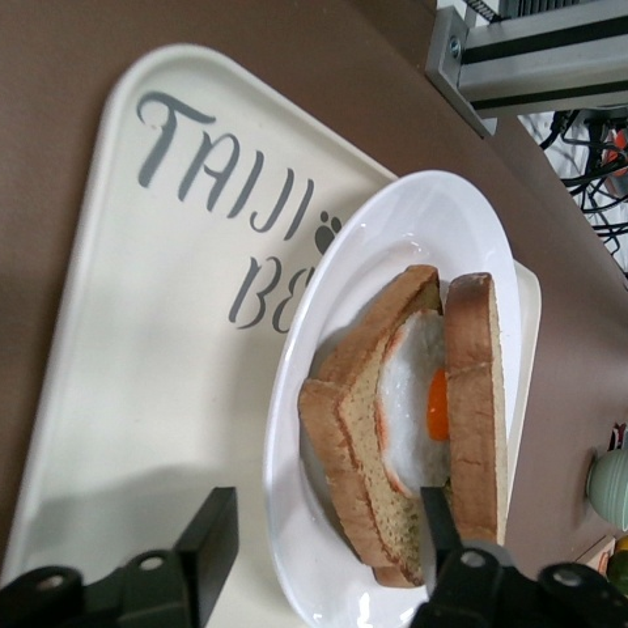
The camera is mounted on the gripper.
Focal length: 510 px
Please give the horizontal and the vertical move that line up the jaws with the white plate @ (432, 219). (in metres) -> Move the gripper 0.047m right and 0.105m up.
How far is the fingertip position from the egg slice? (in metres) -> 0.075m.
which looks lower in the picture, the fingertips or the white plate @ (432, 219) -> In the picture, the fingertips appear lower than the white plate @ (432, 219).
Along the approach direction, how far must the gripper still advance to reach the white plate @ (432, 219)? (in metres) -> Around 0.106m to go.
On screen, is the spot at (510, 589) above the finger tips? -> No.
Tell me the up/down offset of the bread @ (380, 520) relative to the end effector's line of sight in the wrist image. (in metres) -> 0.031m down in the wrist view.
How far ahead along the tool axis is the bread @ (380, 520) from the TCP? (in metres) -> The bread @ (380, 520) is 0.055m ahead.
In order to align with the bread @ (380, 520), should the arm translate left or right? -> Should be right.
